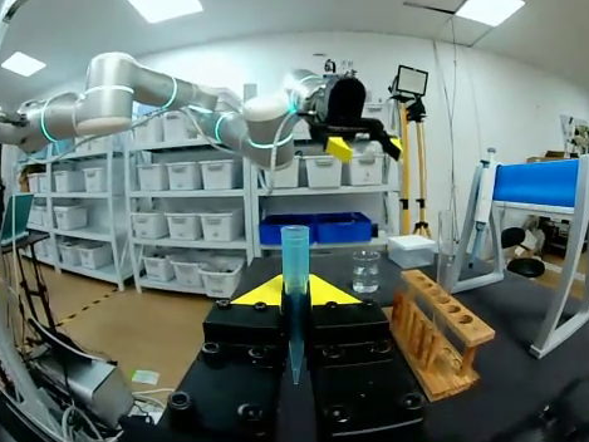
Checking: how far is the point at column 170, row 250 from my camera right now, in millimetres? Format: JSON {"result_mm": 2392}
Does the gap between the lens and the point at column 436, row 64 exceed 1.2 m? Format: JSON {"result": true}
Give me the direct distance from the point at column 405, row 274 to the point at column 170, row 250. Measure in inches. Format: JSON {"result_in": 95}
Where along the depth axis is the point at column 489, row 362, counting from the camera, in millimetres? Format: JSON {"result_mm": 250}
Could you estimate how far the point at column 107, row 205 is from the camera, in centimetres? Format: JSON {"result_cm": 259}
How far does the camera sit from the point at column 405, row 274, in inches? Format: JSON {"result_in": 17}
